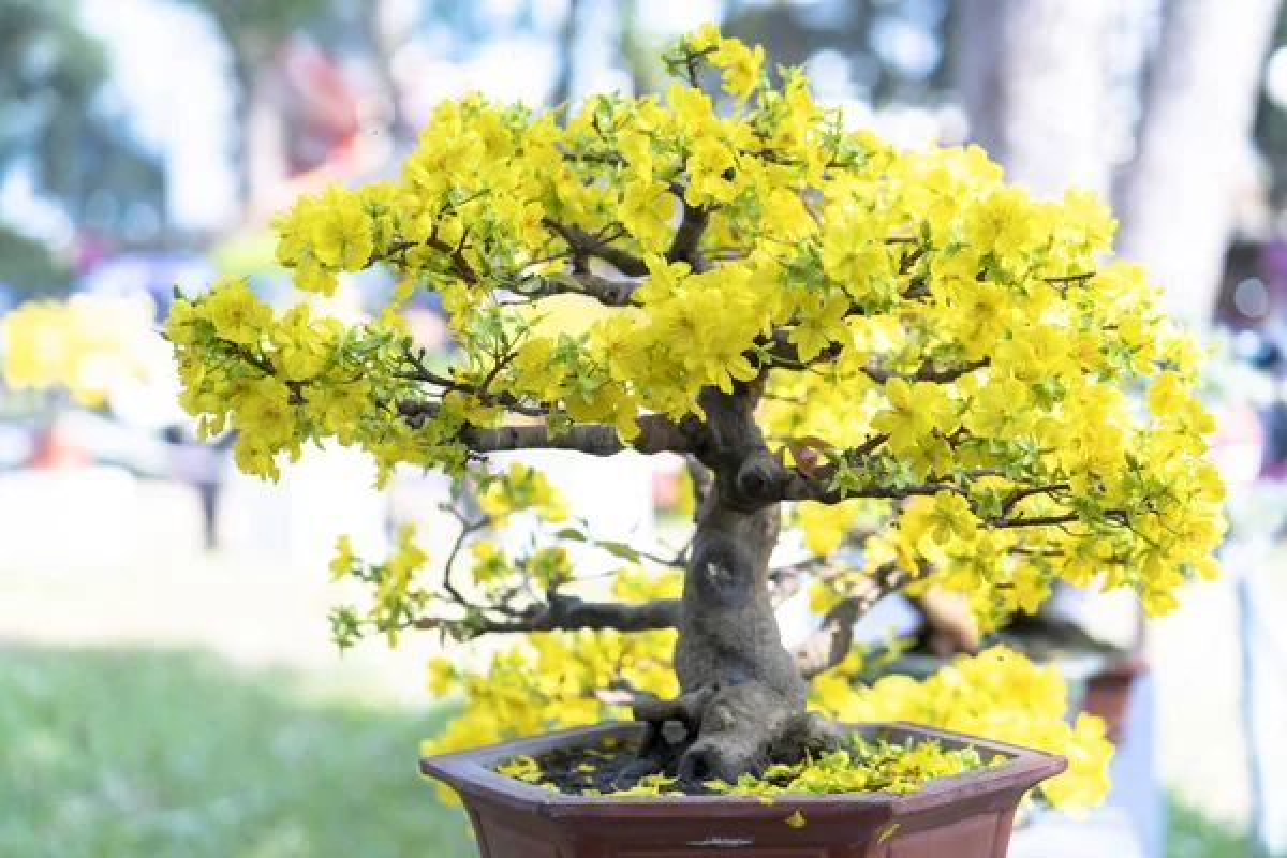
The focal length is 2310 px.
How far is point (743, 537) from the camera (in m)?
1.531
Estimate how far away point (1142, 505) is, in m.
1.321
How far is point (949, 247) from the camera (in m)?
1.295
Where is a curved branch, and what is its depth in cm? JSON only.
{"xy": [569, 438], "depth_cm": 138.5}
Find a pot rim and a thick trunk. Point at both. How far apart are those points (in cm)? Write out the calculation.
Pot rim: at (781, 805), depth ≈ 129.5 cm
Thick trunk: at (734, 618), depth ≈ 151.3 cm
Difference in the image plane ≈ 8.8 cm
Depth difference = 151.3 - 129.5 = 21.8 cm
Distance = √(difference in the image plane² + depth difference²) = √(8.8² + 21.8²) = 23.5 cm
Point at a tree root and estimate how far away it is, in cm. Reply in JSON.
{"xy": [732, 732], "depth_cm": 144.4}
